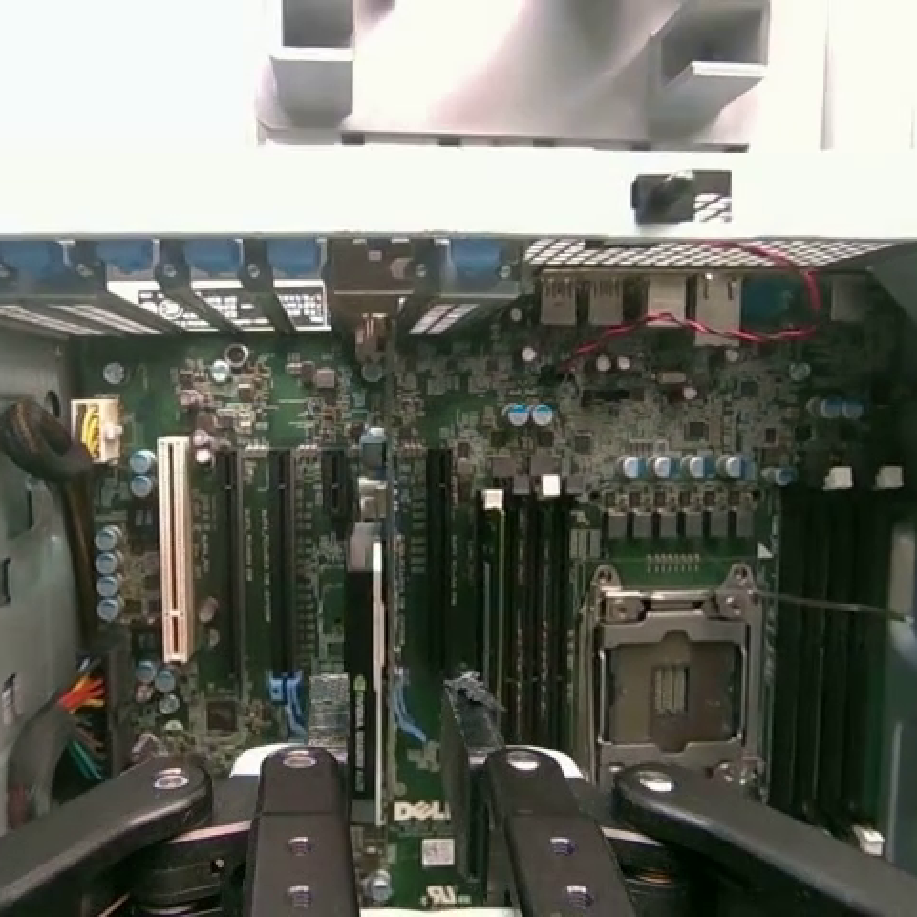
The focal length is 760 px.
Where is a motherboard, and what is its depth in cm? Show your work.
Pixel: (537, 501)
Opposite edges: (131, 642), (851, 537)
Apparent size = √((851 - 131)² + (642 - 537)²) = 728 px
Real size ≈ 29.2 cm
Depth = focal length × real size / apparent size = 760 × 29.2 / 728 = 30.5 cm
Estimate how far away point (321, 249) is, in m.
0.176
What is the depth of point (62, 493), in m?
0.283
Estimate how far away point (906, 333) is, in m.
0.294
